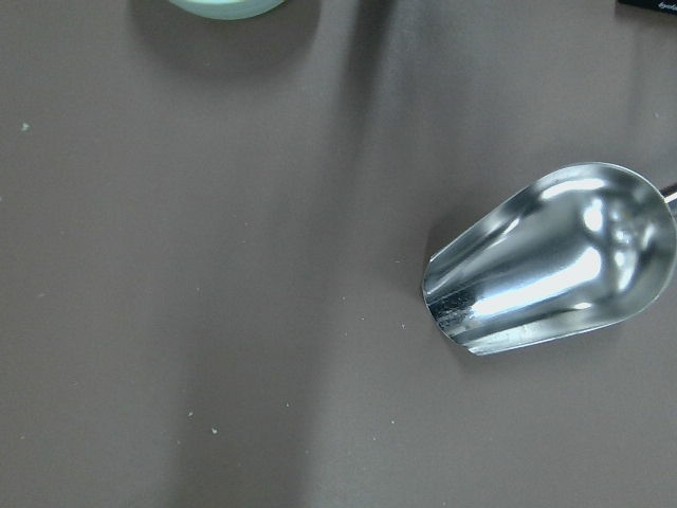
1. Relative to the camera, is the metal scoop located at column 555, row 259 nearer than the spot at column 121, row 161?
yes
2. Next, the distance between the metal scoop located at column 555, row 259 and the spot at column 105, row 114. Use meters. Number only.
0.308
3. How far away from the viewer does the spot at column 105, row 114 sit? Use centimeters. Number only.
33.9
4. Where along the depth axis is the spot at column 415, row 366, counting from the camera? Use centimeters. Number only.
32.4
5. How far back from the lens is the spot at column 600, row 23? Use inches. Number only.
13.3
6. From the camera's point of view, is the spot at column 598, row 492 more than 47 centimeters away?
no
